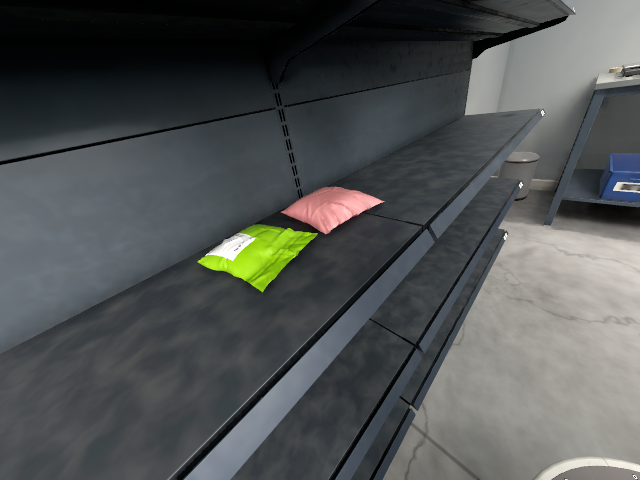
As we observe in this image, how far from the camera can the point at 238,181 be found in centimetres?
48.9

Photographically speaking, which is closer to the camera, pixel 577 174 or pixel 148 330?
pixel 148 330

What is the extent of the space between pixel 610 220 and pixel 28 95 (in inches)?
107.79

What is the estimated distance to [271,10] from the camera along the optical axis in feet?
1.06

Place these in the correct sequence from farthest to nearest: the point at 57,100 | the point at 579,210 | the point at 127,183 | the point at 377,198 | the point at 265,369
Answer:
the point at 579,210 → the point at 377,198 → the point at 127,183 → the point at 57,100 → the point at 265,369

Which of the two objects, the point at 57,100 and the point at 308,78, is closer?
the point at 57,100

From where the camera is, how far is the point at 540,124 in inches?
75.33

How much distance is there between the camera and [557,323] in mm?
1044

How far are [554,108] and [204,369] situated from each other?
283.5cm

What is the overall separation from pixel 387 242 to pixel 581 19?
2.56 m

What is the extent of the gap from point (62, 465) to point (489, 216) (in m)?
1.34

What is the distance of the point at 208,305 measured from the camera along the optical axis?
1.061ft

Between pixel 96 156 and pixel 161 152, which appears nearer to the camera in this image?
pixel 96 156

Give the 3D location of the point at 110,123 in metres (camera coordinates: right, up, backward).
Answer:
(-0.310, 0.172, -0.332)

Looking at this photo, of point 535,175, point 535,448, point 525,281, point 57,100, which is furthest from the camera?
point 535,175

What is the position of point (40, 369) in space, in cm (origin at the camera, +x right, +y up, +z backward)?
(-34.7, -16.1, -27.8)

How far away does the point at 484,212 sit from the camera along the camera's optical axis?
3.497 ft

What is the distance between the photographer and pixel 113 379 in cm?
24.9

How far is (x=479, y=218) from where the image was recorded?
103.1 cm

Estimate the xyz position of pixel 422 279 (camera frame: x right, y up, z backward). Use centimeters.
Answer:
(35.5, -13.7, -77.6)

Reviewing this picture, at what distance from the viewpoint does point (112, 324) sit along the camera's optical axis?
32.5 cm

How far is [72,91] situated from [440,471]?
125.2 centimetres

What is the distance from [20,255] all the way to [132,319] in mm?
166
